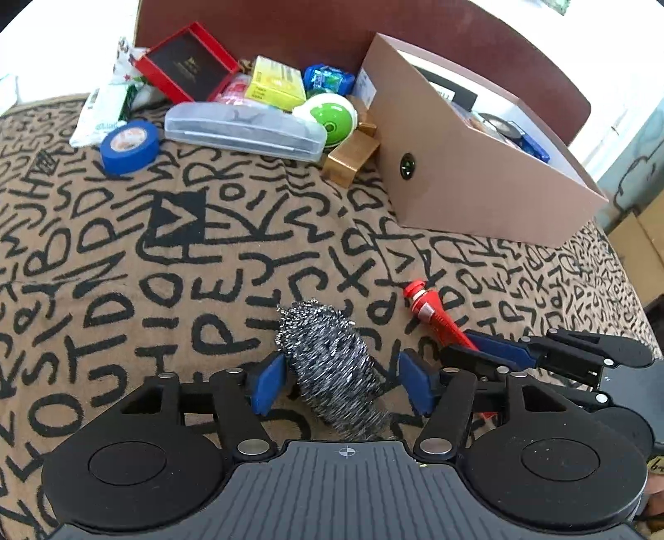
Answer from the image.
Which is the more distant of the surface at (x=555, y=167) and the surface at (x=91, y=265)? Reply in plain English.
Comparing how far the surface at (x=555, y=167) and the surface at (x=91, y=265) are from the camera, the farther is the surface at (x=555, y=167).
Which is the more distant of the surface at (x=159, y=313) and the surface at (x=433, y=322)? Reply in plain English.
Comparing how far the surface at (x=159, y=313) and the surface at (x=433, y=322) are from the camera, the farther is the surface at (x=433, y=322).
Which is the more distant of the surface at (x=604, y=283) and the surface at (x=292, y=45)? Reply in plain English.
Comparing how far the surface at (x=604, y=283) and the surface at (x=292, y=45) are from the camera, the farther is the surface at (x=604, y=283).
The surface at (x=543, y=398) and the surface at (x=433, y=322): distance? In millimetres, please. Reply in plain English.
The surface at (x=543, y=398) and the surface at (x=433, y=322) are 134 millimeters apart.
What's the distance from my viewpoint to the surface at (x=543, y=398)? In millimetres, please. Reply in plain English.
The photo places the surface at (x=543, y=398) at a depth of 77 millimeters.
